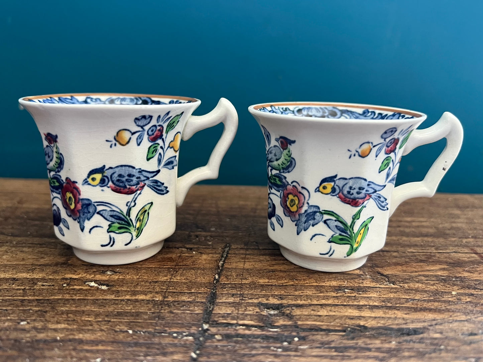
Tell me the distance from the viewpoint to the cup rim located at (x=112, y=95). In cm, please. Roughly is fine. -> around 29 cm
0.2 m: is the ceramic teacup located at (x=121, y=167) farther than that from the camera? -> yep
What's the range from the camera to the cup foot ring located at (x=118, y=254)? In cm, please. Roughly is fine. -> around 26 cm
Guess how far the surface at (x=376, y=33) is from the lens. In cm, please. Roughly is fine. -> around 35 cm
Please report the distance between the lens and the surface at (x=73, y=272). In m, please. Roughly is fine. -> around 0.25 m
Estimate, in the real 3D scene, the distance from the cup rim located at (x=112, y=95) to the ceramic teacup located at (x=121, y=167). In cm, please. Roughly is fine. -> around 6 cm
